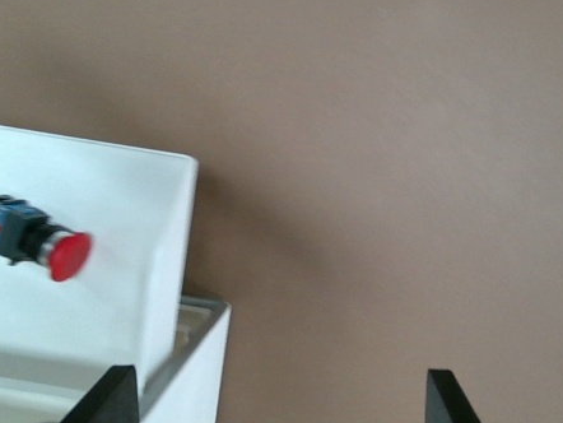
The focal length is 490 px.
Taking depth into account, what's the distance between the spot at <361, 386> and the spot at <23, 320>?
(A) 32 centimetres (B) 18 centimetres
A
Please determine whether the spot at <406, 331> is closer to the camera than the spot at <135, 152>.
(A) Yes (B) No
B
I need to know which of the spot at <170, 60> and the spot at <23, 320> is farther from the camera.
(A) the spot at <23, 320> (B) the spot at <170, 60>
B
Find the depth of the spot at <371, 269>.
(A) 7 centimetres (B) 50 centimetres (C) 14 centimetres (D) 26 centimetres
B
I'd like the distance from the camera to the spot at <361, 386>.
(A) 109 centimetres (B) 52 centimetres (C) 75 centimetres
B
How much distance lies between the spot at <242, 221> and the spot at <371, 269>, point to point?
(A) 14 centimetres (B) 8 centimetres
A
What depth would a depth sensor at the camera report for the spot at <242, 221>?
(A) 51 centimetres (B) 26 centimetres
A
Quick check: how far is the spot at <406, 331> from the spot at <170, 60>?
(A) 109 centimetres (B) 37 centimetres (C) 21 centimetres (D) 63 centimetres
B
